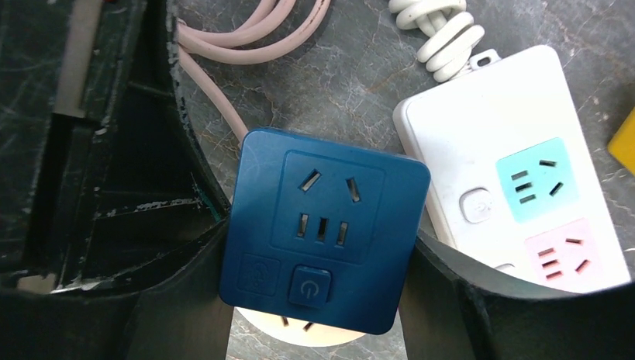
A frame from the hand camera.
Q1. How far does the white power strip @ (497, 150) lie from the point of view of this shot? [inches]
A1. 6.3 inches

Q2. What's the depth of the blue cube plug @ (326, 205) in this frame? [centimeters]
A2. 10.4 centimeters

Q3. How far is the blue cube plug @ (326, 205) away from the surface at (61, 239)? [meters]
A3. 0.072 meters

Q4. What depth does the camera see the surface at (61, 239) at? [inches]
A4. 3.4 inches

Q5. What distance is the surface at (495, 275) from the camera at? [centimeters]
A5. 8.1 centimeters

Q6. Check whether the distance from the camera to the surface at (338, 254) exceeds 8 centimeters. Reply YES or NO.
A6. YES

